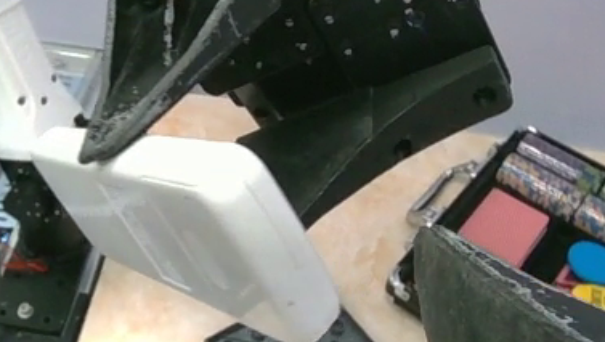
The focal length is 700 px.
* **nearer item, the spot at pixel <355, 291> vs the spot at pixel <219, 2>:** The spot at pixel <219, 2>
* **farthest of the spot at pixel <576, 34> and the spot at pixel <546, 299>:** The spot at pixel <576, 34>
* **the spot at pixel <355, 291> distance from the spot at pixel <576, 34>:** 40 centimetres
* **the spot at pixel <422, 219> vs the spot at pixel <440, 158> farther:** The spot at pixel <440, 158>
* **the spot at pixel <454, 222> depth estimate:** 72 centimetres
